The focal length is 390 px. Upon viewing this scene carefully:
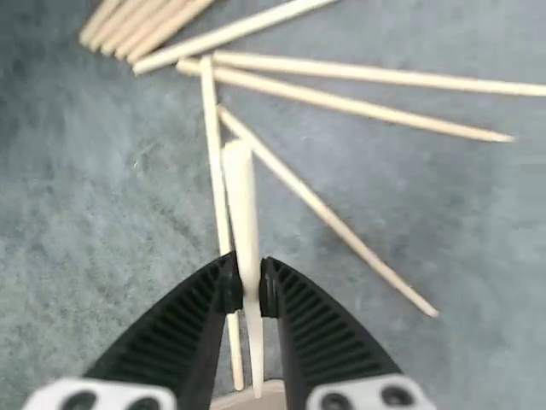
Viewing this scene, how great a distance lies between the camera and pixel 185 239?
9.18 inches

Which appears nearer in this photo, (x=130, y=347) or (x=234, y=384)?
(x=130, y=347)

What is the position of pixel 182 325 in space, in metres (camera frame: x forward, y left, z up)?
(0.098, 0.022, -0.031)

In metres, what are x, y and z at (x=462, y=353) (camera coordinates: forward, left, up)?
(0.289, -0.143, -0.112)

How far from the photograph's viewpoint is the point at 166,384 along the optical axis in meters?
0.08

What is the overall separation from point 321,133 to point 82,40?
139 mm

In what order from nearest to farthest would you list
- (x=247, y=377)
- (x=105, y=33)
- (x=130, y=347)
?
1. (x=130, y=347)
2. (x=105, y=33)
3. (x=247, y=377)

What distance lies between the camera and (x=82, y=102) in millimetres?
207

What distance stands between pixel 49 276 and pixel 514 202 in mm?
304

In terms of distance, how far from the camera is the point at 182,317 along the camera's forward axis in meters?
0.10

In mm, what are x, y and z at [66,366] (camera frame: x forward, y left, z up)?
(235, 122, -99)

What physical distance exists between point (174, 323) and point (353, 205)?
17.2 cm

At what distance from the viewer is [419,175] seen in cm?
25.4

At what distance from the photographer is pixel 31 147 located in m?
0.21

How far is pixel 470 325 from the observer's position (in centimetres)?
28.6

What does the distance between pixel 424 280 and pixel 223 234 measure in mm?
145

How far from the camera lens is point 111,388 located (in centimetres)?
7.4

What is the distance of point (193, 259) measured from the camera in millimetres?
236

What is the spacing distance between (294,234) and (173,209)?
0.08 metres

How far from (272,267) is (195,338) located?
38mm

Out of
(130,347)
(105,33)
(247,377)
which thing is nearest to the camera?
(130,347)

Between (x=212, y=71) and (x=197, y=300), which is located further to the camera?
(x=212, y=71)

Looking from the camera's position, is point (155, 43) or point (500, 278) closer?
point (155, 43)
